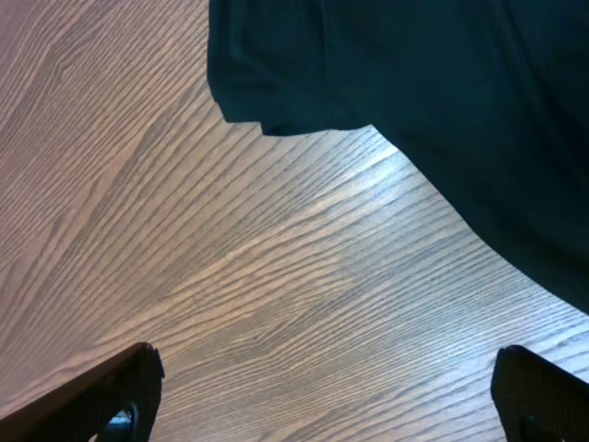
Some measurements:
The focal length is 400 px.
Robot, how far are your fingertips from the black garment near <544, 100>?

20.0 cm

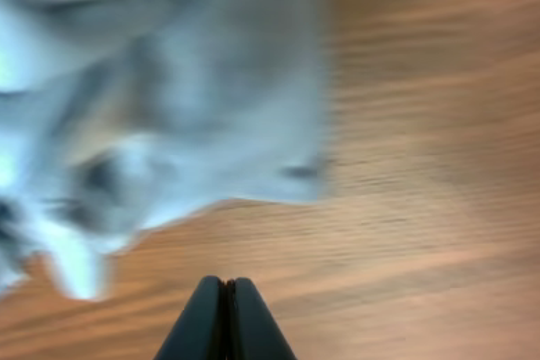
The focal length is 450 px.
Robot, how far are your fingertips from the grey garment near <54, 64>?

8.8 cm

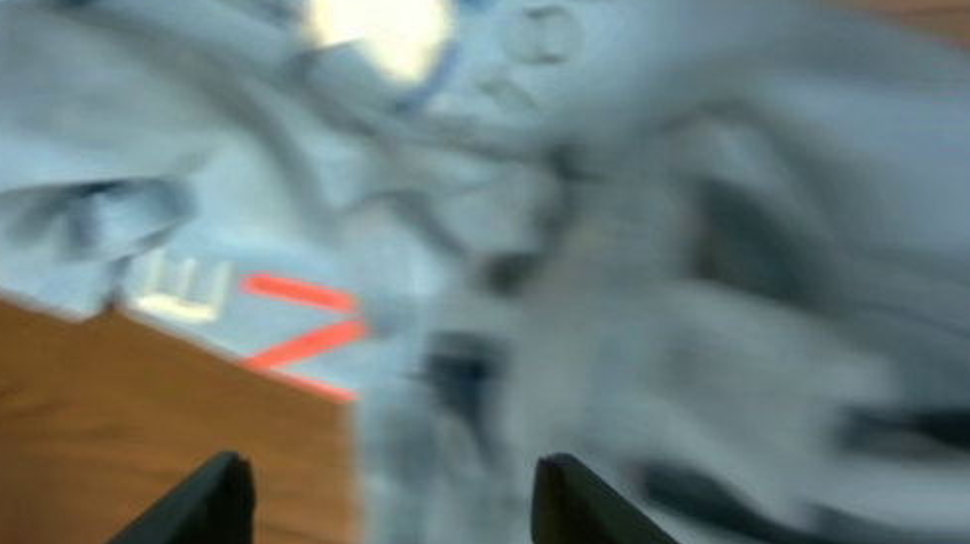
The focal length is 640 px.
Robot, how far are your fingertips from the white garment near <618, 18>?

12.9 cm

